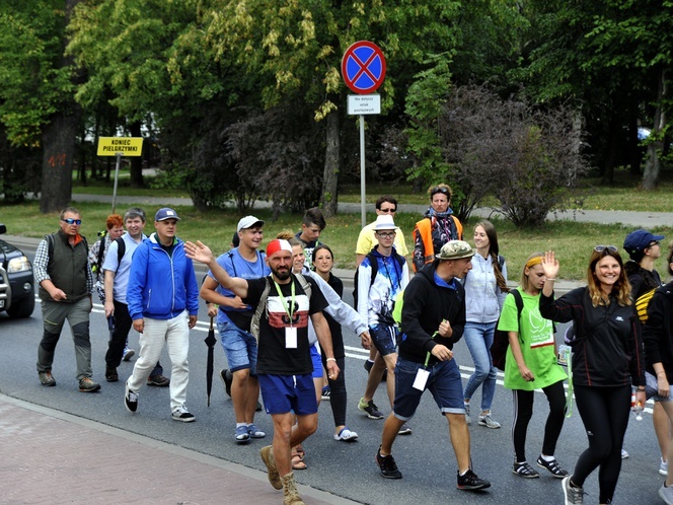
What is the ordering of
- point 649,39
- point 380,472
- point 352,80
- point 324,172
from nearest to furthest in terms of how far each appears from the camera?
point 380,472 < point 352,80 < point 324,172 < point 649,39

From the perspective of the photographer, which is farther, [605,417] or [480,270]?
[480,270]

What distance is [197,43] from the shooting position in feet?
85.9

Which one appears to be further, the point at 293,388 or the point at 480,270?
the point at 480,270

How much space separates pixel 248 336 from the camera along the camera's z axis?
7.40m

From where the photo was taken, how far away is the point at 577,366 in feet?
18.9

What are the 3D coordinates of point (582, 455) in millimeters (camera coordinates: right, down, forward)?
(1477, 1221, 5727)

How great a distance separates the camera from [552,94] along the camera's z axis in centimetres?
3268

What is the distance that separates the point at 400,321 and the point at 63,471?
2580 mm

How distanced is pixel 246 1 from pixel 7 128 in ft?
54.0

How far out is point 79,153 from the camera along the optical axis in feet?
157

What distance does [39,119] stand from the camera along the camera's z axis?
31235 millimetres

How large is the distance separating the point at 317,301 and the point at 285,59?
1667 centimetres

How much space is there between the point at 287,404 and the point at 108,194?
38.6m

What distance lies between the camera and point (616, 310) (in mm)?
5752

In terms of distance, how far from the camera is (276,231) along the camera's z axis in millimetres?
23714

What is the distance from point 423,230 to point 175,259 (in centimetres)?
246

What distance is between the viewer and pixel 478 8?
78.1ft

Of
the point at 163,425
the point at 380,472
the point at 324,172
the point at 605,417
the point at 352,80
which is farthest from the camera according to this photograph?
the point at 324,172

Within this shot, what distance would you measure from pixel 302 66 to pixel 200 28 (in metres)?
5.67

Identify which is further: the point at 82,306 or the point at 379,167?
the point at 379,167

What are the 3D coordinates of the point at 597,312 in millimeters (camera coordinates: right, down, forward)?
(1574, 364, 5747)

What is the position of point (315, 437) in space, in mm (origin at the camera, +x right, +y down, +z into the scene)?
(-169, 1502, 7730)
